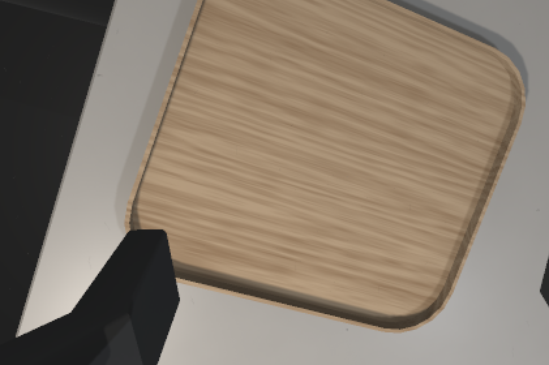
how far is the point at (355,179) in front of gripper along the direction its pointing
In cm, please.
21 centimeters.
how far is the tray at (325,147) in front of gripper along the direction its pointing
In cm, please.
22 centimeters.
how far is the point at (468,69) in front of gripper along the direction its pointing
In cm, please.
25 centimeters.
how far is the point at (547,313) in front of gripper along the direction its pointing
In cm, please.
21 centimeters.
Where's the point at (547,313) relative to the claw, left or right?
Right.
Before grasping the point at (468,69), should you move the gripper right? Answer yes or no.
Yes.
